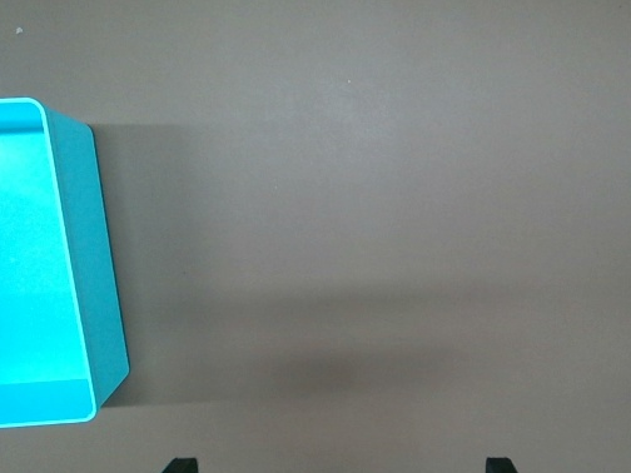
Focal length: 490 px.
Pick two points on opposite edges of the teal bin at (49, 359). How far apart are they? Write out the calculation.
Actual size: about 32.4 cm
Edges: (49, 109), (49, 423)
Size in pixels = 423 - 109 = 314 px
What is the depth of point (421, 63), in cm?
54.6
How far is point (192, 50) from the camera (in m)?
0.531
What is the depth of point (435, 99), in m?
0.555
